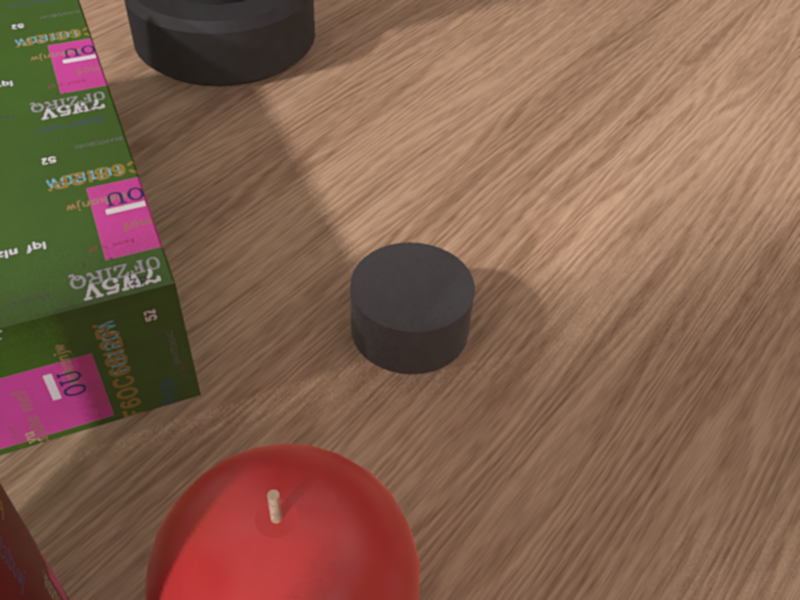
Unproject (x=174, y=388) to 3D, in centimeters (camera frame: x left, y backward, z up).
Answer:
(7.5, -28.0, -2.9)

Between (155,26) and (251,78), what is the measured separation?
5.0 cm

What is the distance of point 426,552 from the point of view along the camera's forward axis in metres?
0.252

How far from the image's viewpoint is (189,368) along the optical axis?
27.6cm

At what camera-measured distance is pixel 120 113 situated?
0.399 metres

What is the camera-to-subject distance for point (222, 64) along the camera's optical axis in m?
0.405

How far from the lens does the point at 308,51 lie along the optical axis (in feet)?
1.428

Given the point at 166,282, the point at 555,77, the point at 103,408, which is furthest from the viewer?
the point at 555,77

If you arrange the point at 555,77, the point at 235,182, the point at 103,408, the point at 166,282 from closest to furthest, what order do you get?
1. the point at 166,282
2. the point at 103,408
3. the point at 235,182
4. the point at 555,77

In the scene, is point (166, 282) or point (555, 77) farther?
point (555, 77)

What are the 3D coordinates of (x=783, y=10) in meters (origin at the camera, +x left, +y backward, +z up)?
(-0.225, -0.493, 0.170)

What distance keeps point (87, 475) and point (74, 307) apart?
60mm

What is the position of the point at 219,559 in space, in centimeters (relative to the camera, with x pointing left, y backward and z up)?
(4.0, -18.4, -5.7)

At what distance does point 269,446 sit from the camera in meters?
0.214

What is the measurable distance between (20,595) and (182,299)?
0.567ft

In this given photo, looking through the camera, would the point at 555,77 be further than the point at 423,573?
Yes

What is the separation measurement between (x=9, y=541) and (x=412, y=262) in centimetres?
17.8

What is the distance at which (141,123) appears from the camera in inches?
15.53

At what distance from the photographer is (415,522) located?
0.258 metres

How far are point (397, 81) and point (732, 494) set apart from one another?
0.846 ft

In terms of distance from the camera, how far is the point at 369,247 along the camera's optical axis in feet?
1.122

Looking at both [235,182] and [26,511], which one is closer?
[26,511]

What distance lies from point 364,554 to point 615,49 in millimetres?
352
